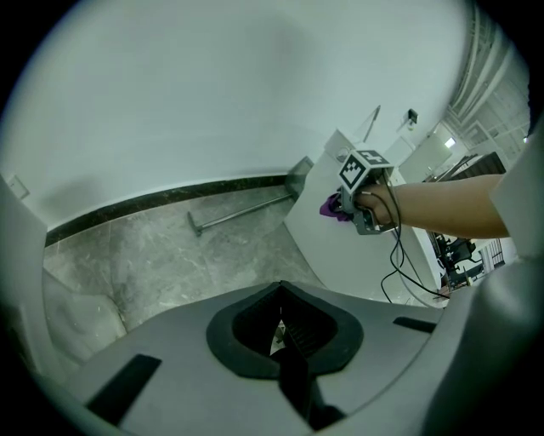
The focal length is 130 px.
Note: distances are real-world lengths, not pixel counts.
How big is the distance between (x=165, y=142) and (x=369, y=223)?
0.608 metres

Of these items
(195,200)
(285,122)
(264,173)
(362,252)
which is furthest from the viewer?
(264,173)

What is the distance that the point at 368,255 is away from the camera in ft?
1.306

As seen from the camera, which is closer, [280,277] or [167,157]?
[167,157]

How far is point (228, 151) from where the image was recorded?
1.565 ft

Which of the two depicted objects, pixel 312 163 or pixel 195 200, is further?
pixel 312 163

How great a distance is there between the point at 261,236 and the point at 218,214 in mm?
240

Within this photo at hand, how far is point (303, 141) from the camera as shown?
634 mm

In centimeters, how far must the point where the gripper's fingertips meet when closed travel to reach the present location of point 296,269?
54.3

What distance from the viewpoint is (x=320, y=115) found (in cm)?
51.0

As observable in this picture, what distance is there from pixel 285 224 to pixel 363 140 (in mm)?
864

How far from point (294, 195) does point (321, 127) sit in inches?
17.44

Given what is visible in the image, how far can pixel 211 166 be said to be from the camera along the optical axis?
19.58 inches

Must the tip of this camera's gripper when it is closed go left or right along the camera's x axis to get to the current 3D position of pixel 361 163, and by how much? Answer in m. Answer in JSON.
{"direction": "right", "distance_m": 0.143}

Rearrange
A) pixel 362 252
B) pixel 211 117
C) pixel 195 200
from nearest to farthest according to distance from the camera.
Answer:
pixel 211 117 → pixel 362 252 → pixel 195 200

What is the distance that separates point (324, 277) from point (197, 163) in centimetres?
77.2

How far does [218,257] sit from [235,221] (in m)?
0.193

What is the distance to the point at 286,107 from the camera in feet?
1.356

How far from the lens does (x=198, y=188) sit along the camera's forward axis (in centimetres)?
54.9

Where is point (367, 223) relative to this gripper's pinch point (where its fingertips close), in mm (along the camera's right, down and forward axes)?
(173, -43, 117)

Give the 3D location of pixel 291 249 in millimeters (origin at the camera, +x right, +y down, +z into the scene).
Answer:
(79, 161, 659)

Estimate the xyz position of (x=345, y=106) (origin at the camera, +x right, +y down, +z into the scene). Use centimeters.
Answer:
(36.0, -59.0, 50.3)

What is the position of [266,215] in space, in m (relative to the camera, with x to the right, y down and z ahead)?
(-0.057, -0.013, 0.708)

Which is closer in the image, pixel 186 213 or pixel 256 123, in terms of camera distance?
pixel 256 123

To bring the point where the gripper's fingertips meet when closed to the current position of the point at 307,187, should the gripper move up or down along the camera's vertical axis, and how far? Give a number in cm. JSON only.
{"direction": "up", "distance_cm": 17.9}

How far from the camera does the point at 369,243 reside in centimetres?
38.2

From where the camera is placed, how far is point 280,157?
662 mm
